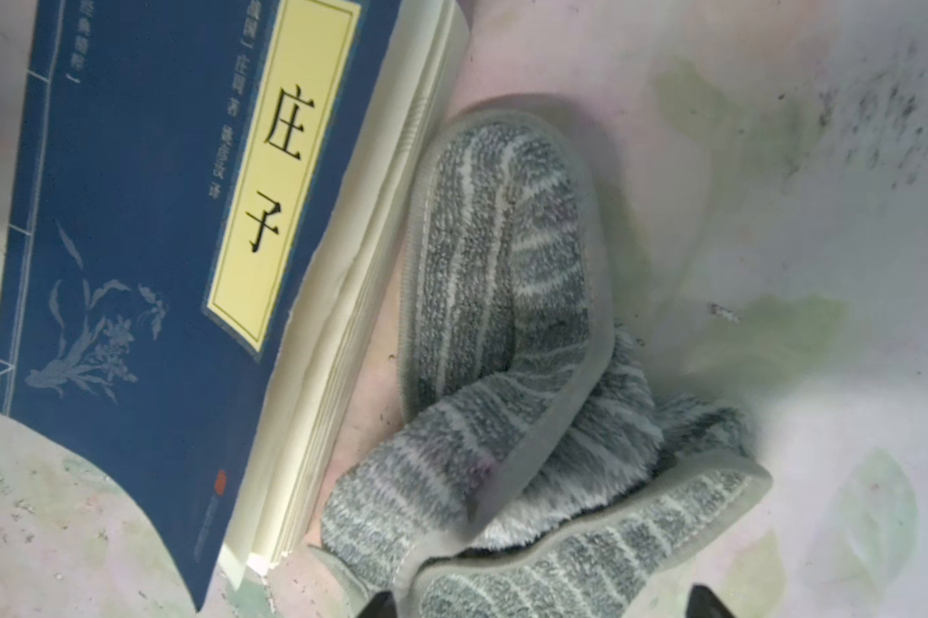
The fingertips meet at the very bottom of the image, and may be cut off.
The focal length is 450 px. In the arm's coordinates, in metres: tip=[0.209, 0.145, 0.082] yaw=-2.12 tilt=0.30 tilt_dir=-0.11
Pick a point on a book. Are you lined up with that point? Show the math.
Book: pixel (242, 74)
Going straight down, the gripper lands at: (541, 515)
Gap right in the image ≈ -0.090 m
Gap up in the image ≈ 0.114 m
Image right, in the arm's axes = (cos(yaw), sin(yaw)) = (cos(-2.12), sin(-2.12)) = (-0.522, -0.853)
Image up, in the arm's axes = (-sin(yaw), cos(yaw)) = (0.853, -0.522)
Move = gap right × image right + gap up × image up = -0.090 × (-0.522, -0.853) + 0.114 × (0.853, -0.522) = (0.144, 0.017) m
Target = tip + move = (0.209, 0.145) + (0.144, 0.017) = (0.353, 0.162) m
Length of the move = √(0.144² + 0.017²) = 0.145 m
Lined up (within 0.02 m)? 0.145 ≥ 0.02, so no
